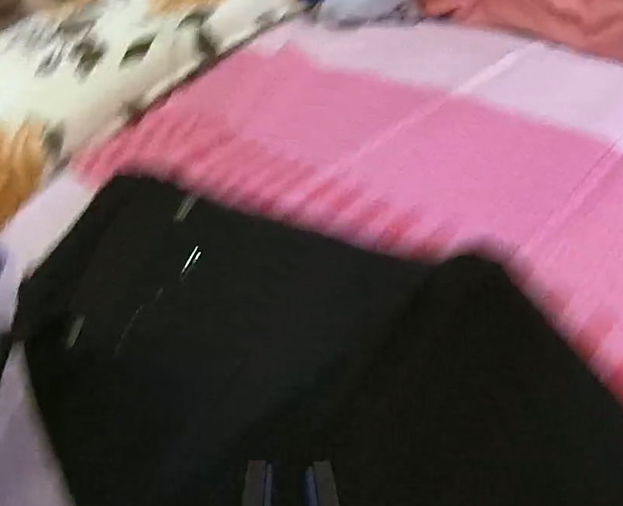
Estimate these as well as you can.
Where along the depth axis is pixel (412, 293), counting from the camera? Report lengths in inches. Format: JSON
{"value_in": 8.6}
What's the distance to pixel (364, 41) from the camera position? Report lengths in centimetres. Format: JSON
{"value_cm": 53.8}
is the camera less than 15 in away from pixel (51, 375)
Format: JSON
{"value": true}
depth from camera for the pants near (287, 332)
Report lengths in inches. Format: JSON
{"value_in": 9.0}
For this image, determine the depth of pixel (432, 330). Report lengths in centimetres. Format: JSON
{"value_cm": 19.9}
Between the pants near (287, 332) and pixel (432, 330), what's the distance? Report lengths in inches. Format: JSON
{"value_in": 2.8}
